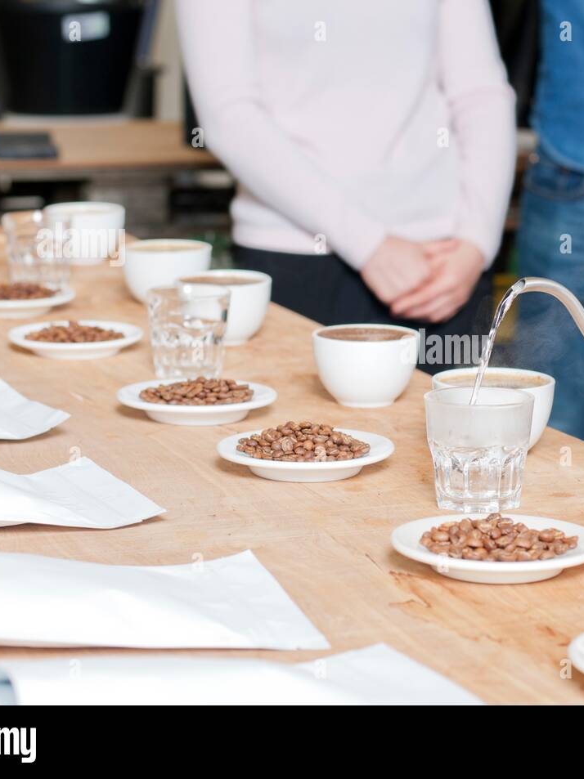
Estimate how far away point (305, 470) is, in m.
1.226
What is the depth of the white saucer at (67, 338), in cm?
170.7
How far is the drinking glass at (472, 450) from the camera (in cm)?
113.8
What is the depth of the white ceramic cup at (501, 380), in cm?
135.2
